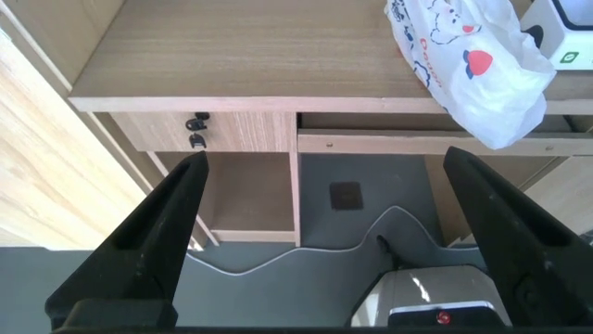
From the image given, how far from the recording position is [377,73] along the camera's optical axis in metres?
0.478

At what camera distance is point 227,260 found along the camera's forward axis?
42.25 inches

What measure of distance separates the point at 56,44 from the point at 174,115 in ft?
0.587

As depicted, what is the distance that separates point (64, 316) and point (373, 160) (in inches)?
49.93

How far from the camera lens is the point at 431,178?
121.0 centimetres

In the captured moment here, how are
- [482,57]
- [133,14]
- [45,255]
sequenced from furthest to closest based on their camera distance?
[45,255] > [133,14] > [482,57]

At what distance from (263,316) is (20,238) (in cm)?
78.0

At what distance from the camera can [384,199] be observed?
119.2 centimetres

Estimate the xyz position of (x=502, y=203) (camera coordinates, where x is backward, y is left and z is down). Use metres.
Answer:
(-0.099, -0.065, 0.009)

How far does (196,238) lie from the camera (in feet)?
3.299

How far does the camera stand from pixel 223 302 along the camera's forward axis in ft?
3.278

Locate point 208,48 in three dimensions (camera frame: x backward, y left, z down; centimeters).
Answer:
(-51.2, 14.3, -20.7)

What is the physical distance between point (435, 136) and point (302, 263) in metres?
0.674

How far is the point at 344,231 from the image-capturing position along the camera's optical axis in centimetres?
112.6

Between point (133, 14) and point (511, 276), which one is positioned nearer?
point (511, 276)

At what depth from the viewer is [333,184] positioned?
1.224m

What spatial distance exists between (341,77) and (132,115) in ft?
1.109

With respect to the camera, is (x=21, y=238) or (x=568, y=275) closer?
(x=568, y=275)

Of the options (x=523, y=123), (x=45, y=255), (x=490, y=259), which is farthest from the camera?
(x=45, y=255)

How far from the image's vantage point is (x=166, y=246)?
93mm

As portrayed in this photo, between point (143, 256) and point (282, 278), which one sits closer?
point (143, 256)

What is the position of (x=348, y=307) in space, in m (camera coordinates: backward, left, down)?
(-1.012, -0.170, 0.427)

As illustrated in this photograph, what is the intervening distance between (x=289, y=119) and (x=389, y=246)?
75.3 cm
